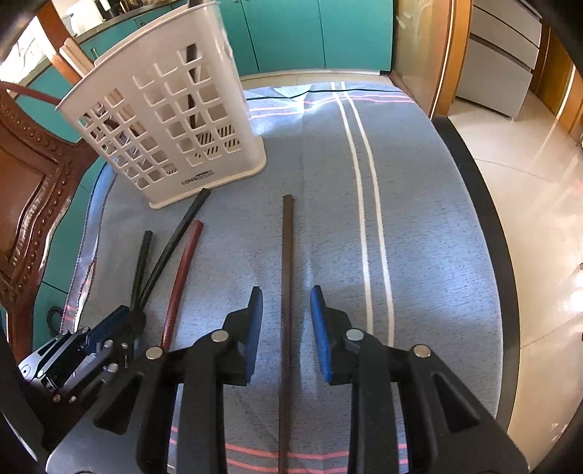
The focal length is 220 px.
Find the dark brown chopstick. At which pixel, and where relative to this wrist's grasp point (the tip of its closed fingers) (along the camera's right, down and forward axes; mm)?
(286, 263), offset (-2, -18, 27)

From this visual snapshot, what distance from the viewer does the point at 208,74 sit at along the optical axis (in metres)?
0.113

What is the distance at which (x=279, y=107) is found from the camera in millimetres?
247

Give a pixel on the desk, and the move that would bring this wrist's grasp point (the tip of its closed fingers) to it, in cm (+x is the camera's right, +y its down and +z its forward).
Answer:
(419, 255), offset (9.1, -2.3, 0.9)

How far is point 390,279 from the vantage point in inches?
5.37

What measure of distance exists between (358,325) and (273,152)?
6.76 inches

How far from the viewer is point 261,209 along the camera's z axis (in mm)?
183

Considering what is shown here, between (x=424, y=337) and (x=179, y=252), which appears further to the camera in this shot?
(x=179, y=252)

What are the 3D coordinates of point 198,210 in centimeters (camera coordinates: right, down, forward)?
(-8.4, -2.5, 19.8)

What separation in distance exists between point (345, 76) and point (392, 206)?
4.658 ft

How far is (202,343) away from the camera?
7.2 centimetres

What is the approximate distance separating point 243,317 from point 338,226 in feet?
0.323

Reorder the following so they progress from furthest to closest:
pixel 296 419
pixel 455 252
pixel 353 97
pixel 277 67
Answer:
pixel 277 67, pixel 353 97, pixel 455 252, pixel 296 419

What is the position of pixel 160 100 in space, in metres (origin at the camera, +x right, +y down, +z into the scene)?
(-0.090, -0.097, 0.118)

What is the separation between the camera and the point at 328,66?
1118 mm

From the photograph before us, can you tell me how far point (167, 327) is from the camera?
14.8cm

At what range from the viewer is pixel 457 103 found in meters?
0.948

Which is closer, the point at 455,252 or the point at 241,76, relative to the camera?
the point at 455,252

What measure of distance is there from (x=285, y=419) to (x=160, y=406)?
0.093 m
